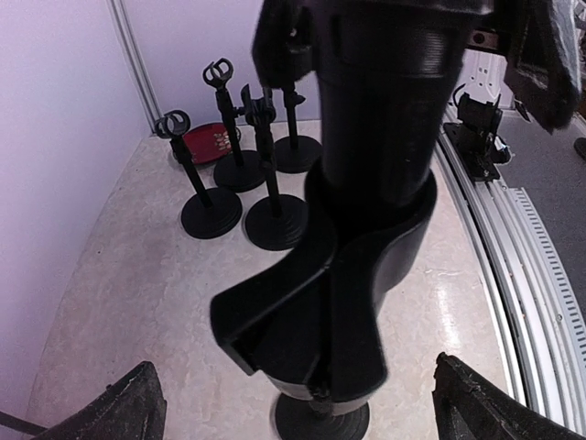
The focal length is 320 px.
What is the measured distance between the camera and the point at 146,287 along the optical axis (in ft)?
1.57

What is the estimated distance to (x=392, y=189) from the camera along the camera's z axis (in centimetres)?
9.8

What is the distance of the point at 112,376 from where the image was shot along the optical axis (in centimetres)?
37.7

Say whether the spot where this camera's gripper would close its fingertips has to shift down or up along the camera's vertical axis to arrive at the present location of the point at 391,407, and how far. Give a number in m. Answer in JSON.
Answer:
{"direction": "down", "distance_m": 0.171}

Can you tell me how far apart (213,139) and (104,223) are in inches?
12.20

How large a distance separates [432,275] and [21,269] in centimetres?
63.9

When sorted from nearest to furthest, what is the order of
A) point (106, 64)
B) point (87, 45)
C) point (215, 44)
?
point (87, 45) < point (106, 64) < point (215, 44)

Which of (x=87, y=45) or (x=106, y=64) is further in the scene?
(x=106, y=64)

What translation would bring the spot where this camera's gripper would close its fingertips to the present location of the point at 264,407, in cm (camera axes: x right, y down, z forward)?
(-3.7, 17.5, 25.2)

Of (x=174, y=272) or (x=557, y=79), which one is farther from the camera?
(x=174, y=272)

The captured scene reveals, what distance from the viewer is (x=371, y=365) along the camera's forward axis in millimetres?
76

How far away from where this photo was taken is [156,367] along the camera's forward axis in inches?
15.24

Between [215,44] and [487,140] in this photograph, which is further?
[215,44]

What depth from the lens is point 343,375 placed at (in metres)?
0.08

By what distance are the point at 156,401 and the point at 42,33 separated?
634mm

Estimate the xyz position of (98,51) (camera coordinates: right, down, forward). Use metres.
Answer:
(-0.431, -0.371, 0.556)

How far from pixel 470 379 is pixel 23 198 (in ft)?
1.92

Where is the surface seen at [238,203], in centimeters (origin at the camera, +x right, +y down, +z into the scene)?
(-9.8, -2.9, 56.5)

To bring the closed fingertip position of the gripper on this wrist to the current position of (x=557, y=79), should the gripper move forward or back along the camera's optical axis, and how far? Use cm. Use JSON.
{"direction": "back", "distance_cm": 2.1}

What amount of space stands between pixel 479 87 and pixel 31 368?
0.90 m

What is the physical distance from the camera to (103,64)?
583 mm

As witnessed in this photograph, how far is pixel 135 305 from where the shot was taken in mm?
456

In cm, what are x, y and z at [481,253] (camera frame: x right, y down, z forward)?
(30.0, 5.3, 46.0)

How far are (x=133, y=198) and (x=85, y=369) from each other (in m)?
0.37

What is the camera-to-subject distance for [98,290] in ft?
1.57

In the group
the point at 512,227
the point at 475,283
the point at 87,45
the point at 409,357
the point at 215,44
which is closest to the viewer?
the point at 409,357

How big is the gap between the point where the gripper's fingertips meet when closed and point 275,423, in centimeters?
30.2
